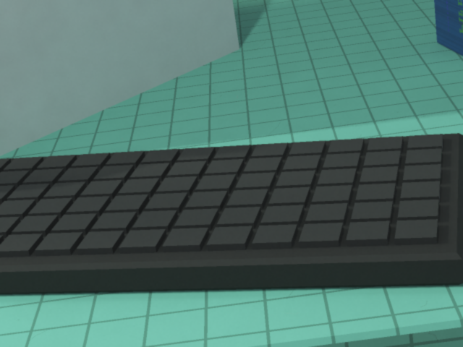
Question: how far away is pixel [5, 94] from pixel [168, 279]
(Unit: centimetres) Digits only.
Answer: 23.5

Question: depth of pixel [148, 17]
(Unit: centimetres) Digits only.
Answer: 68.0

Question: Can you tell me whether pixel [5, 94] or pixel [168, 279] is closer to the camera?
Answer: pixel [168, 279]

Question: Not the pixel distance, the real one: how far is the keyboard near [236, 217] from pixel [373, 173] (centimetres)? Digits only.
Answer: 6.9

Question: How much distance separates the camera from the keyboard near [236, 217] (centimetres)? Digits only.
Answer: 43.5

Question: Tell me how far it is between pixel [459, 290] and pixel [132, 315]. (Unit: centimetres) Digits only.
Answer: 12.7

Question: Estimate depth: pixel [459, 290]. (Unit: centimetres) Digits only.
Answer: 38.7

